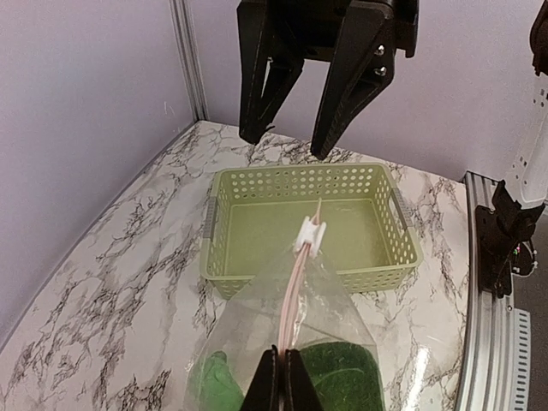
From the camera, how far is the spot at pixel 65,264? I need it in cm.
About 45.4 centimeters
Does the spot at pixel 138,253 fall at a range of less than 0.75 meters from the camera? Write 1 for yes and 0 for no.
1
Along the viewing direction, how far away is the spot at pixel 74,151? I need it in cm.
About 45.4 centimeters
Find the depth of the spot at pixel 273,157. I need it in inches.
About 24.8 inches
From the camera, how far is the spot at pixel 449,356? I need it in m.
About 0.329 meters
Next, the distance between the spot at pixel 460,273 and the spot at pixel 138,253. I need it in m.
About 0.562 meters
